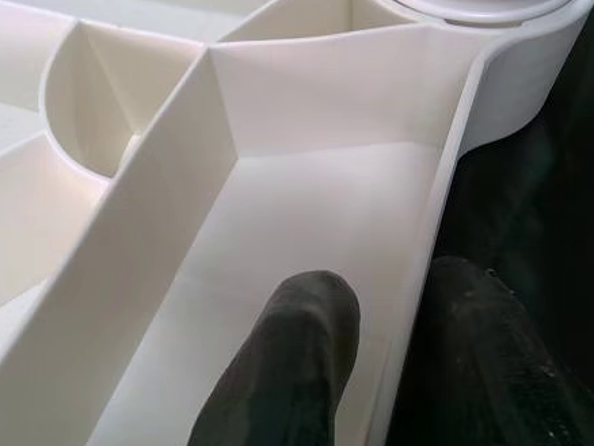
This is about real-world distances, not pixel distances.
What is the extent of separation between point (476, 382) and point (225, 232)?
0.309 feet

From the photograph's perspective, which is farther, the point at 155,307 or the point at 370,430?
the point at 155,307

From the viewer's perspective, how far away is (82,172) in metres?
0.118

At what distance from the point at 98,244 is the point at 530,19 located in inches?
4.13

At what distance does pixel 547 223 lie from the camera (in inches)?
5.47

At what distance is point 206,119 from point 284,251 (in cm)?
3.9

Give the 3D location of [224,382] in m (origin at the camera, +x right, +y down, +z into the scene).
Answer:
(-0.009, 0.020, 0.070)

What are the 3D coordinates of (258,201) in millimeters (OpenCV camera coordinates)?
(-10, -6, 152)

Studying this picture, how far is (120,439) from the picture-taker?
4.64 inches

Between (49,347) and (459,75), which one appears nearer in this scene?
(49,347)

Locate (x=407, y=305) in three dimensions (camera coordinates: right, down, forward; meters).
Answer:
(0.017, 0.013, 0.083)

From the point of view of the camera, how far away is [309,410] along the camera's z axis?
0.060 m

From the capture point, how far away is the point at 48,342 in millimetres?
102

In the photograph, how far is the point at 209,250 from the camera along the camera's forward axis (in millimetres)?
145

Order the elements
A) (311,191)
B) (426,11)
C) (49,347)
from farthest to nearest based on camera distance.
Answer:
(311,191), (426,11), (49,347)

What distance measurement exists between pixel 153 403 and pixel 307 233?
5.5 centimetres

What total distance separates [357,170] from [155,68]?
5.8 centimetres

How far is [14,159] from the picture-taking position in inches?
4.67

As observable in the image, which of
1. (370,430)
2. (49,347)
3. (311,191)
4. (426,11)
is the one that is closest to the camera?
(370,430)

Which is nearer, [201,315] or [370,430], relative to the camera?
[370,430]

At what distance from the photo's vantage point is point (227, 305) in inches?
5.43

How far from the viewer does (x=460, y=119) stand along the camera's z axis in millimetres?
119
